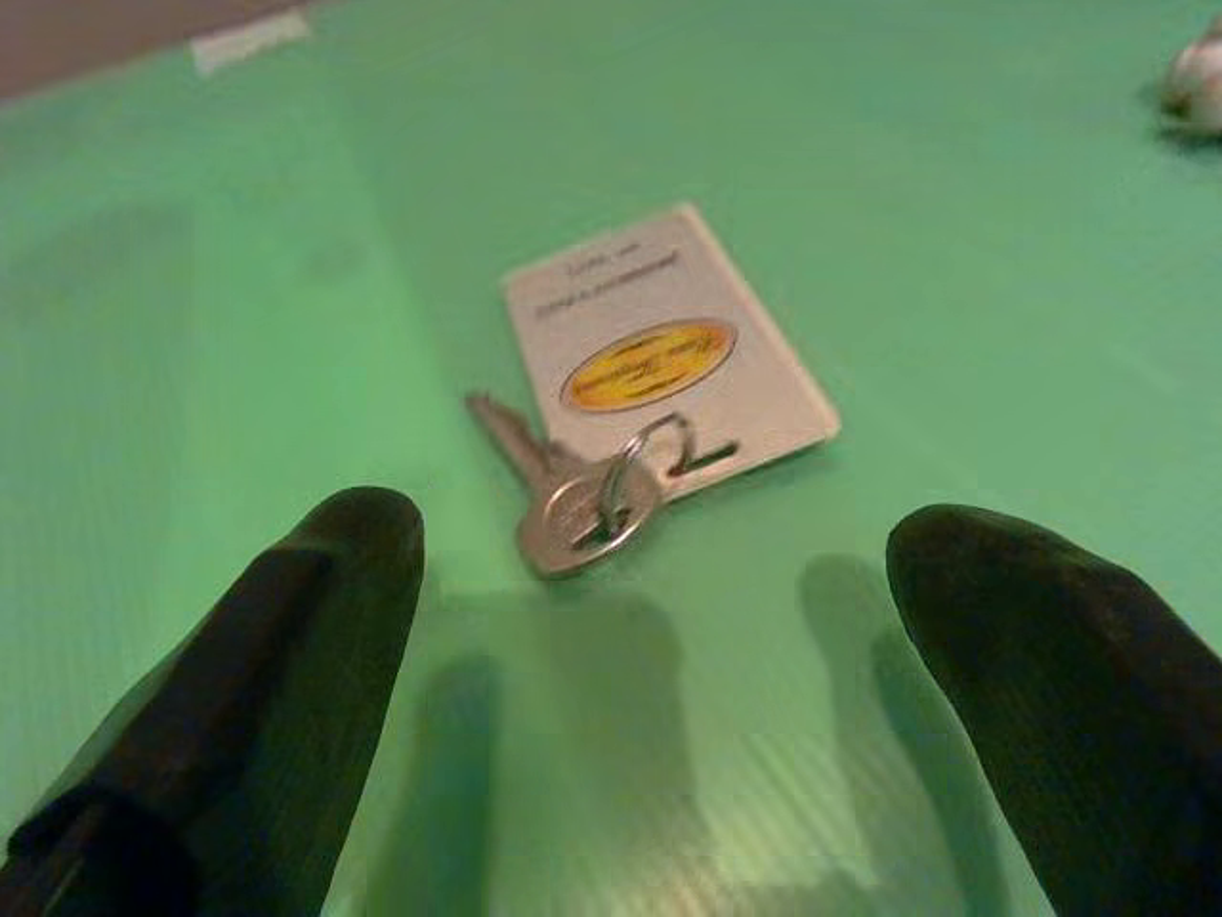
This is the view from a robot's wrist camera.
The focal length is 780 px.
**Question:** Sanity check: how long is the yellow label really?
[a] 6.8cm
[b] 4.0cm
**Answer:** [b] 4.0cm

**Question:** Is it the yellow label or the silver key that's closer to the camera?
[a] the yellow label
[b] the silver key
**Answer:** [b] the silver key

